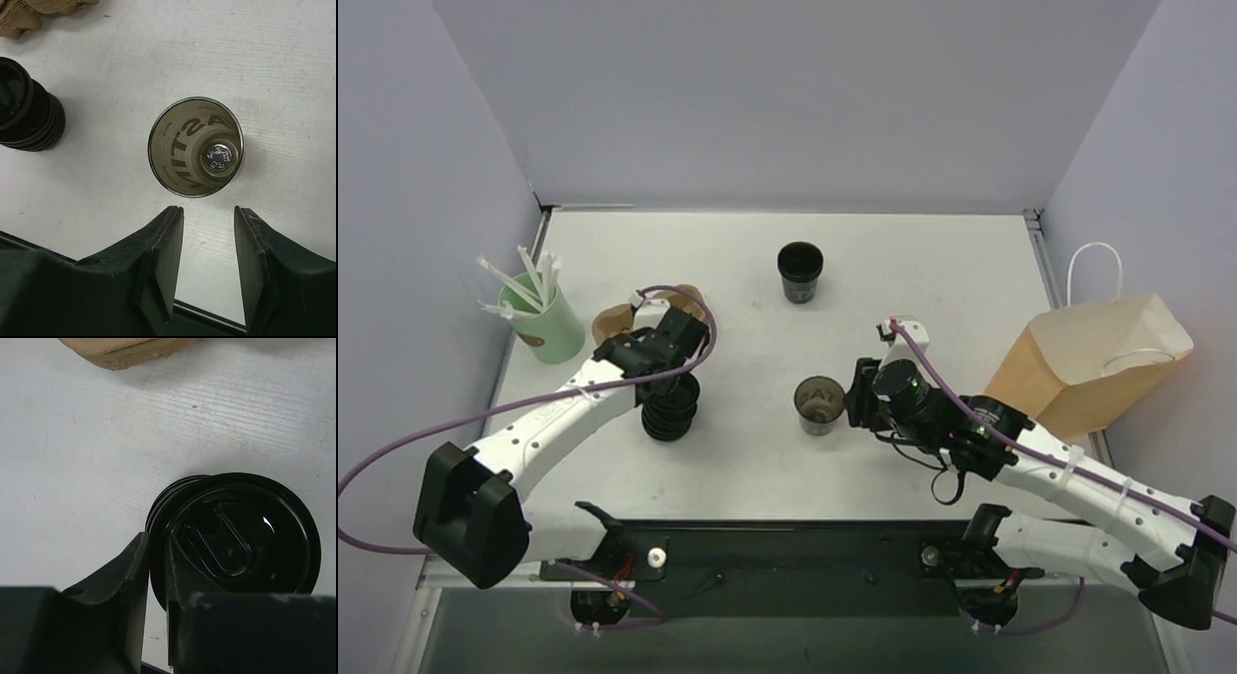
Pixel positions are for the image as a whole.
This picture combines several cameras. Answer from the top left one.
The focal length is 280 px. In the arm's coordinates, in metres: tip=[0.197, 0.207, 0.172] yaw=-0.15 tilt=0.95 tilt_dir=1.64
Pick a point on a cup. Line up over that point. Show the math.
Cup: at (195, 147)
Spot straight below the gripper: (248, 190)
Offset right in the picture ≈ -0.061 m
Offset up in the picture ≈ 0.050 m
Picture right, in the arm's axes = (cos(yaw), sin(yaw)) = (cos(-0.15), sin(-0.15)) = (0.989, -0.149)
Picture up, in the arm's axes = (-sin(yaw), cos(yaw)) = (0.149, 0.989)
Move = offset right × picture right + offset up × picture up = -0.061 × (0.989, -0.149) + 0.050 × (0.149, 0.989) = (-0.053, 0.059) m
New position = tip + move = (0.197, 0.207) + (-0.053, 0.059) = (0.144, 0.266) m
Distance to move = √((-0.053)² + 0.059²) = 0.079 m
Already lined up (within 0.02 m)? 0.079 ≥ 0.02, so no
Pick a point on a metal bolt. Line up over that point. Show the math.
Metal bolt: at (219, 157)
Spot straight below the gripper: (248, 190)
Offset right in the picture ≈ -0.035 m
Offset up in the picture ≈ 0.038 m
Picture right, in the arm's axes = (cos(yaw), sin(yaw)) = (cos(-0.15), sin(-0.15)) = (0.989, -0.149)
Picture up, in the arm's axes = (-sin(yaw), cos(yaw)) = (0.149, 0.989)
Move = offset right × picture right + offset up × picture up = -0.035 × (0.989, -0.149) + 0.038 × (0.149, 0.989) = (-0.029, 0.043) m
New position = tip + move = (0.197, 0.207) + (-0.029, 0.043) = (0.168, 0.250) m
Distance to move = √((-0.029)² + 0.043²) = 0.052 m
Already lined up (within 0.02 m)? 0.052 ≥ 0.02, so no
